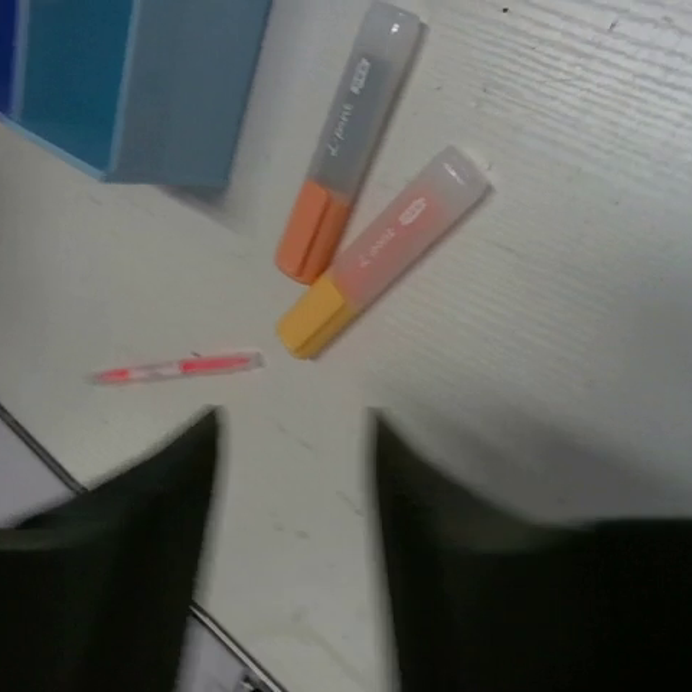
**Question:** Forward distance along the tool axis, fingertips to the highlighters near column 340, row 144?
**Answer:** Roughly 13.3 cm.

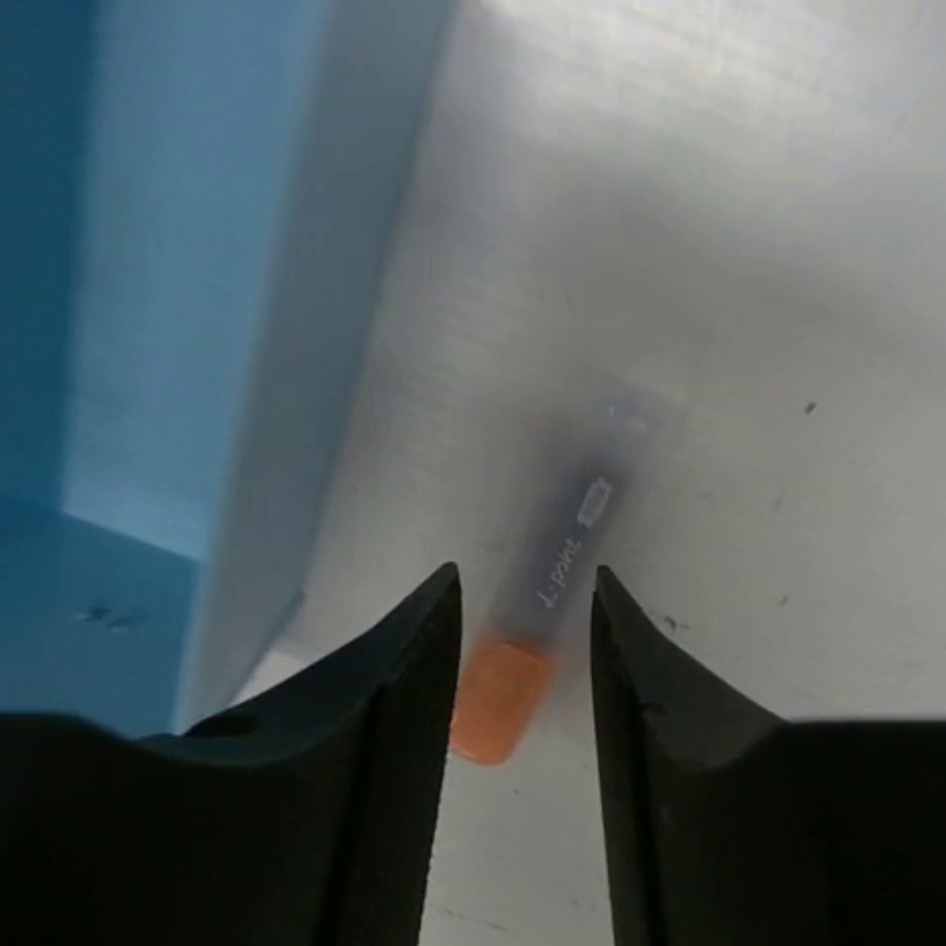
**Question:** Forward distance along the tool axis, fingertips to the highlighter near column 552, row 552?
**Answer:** Roughly 4.0 cm.

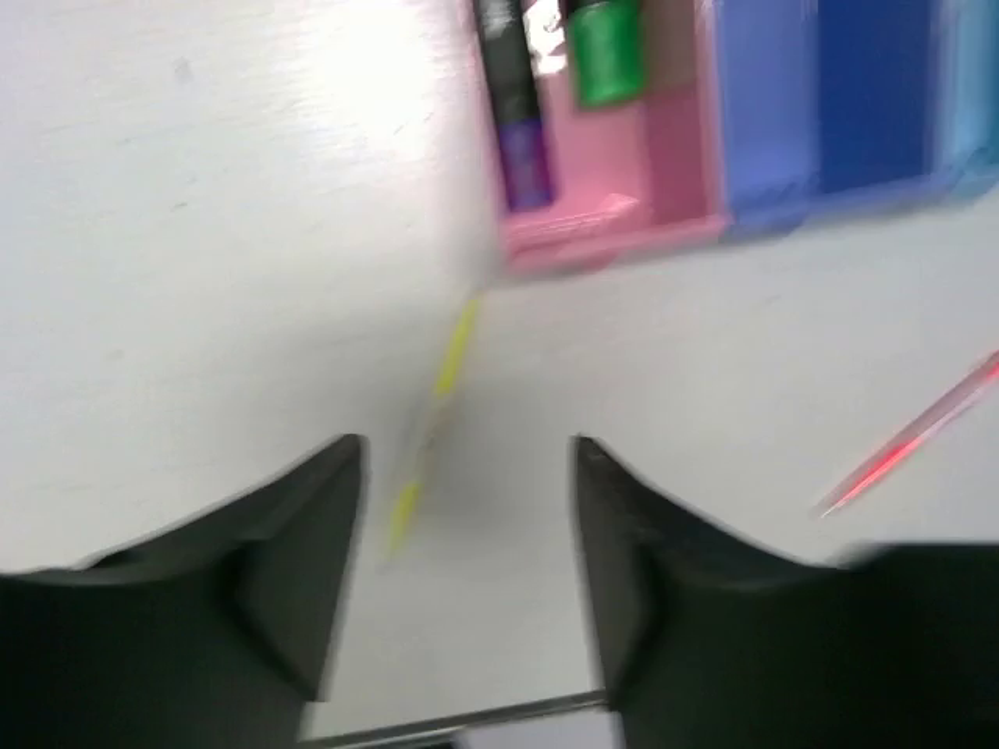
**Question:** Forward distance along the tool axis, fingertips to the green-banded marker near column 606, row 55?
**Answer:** Roughly 16.4 cm.

